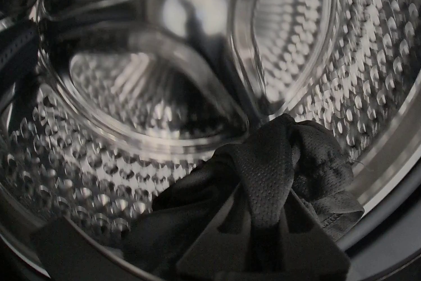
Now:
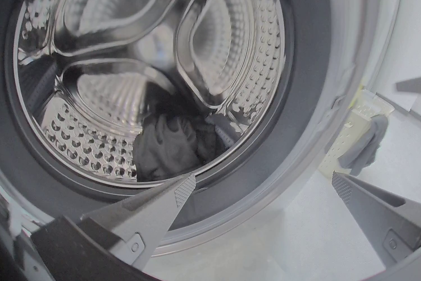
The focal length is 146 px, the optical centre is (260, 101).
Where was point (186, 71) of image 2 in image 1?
[240, 57]
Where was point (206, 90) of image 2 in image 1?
[262, 94]
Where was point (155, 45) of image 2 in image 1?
[198, 3]
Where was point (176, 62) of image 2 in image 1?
[229, 38]
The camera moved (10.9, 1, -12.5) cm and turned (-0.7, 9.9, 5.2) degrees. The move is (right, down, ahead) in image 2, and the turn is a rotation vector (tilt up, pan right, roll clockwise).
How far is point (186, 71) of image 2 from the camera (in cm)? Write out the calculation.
In image 1: (240, 57)
Lens distortion: too large to triangulate
Depth by eye ≈ 31.7 cm
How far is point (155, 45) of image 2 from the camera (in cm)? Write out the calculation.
In image 1: (198, 3)
Lens distortion: too large to triangulate
Depth by eye ≈ 24.5 cm
